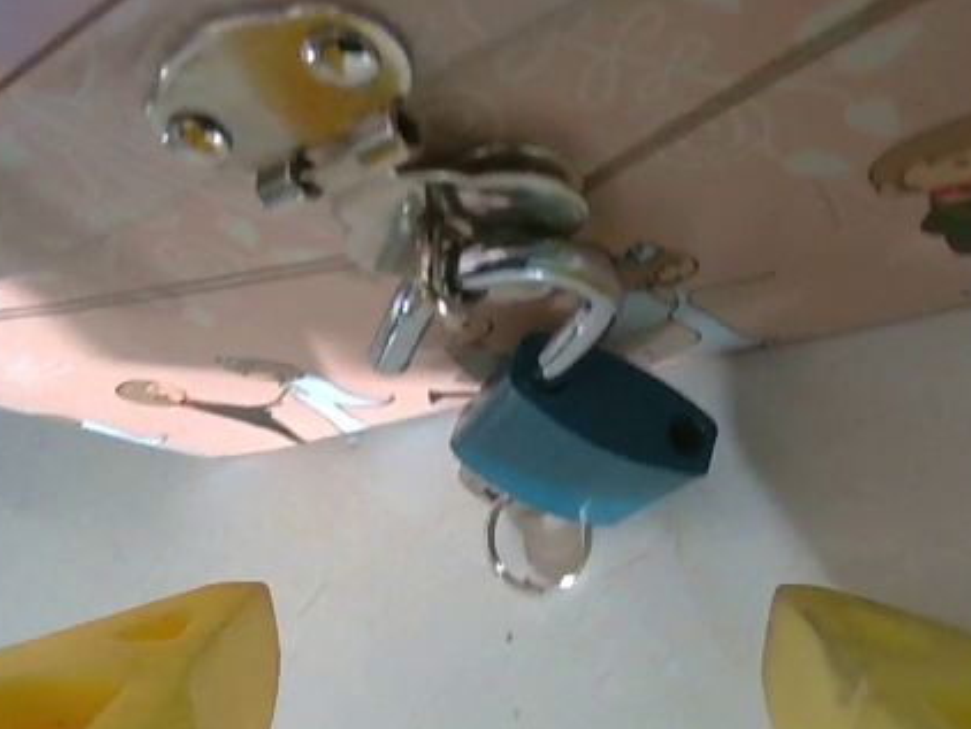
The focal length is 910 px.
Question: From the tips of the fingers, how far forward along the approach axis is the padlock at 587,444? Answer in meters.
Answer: 0.012 meters.

